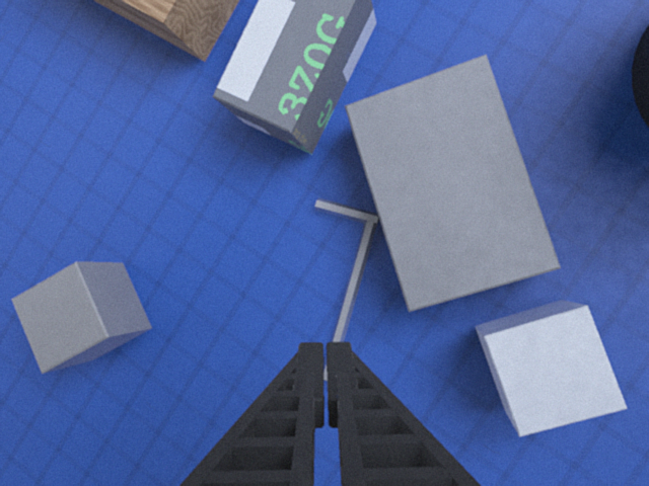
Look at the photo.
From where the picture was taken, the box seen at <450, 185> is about 21 cm away.
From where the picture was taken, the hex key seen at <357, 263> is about 25 cm away.
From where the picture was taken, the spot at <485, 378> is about 24 cm away.
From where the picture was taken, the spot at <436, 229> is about 21 cm away.
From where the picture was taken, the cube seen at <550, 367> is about 20 cm away.
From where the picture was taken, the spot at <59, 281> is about 24 cm away.
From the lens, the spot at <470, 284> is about 21 cm away.
